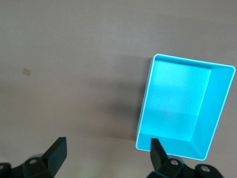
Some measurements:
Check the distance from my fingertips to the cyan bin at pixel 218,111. Around 16.9 in
